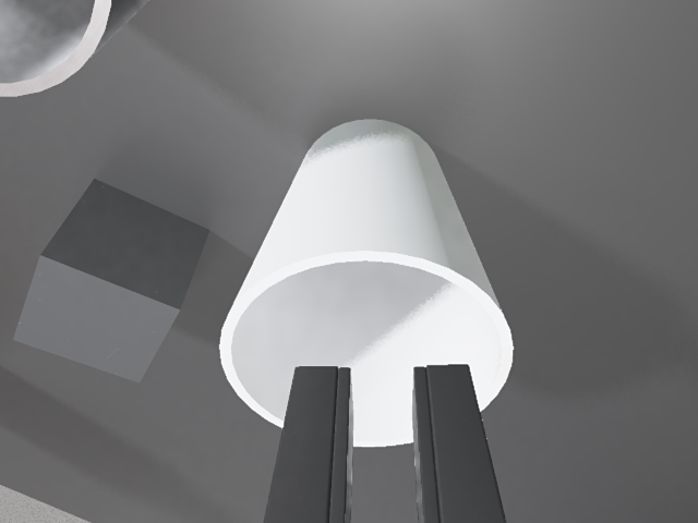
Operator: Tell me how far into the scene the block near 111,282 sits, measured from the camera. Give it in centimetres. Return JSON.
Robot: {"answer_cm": 21.3}
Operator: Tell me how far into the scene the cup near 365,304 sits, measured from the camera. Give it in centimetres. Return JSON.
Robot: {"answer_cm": 22.9}
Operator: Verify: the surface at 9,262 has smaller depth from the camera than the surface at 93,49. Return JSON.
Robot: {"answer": false}
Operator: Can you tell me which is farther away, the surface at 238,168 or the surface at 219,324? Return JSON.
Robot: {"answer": "surface at 219,324"}
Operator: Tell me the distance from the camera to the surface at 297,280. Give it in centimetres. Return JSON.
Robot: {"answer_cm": 21.9}
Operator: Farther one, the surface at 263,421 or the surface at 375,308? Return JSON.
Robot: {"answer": "surface at 263,421"}
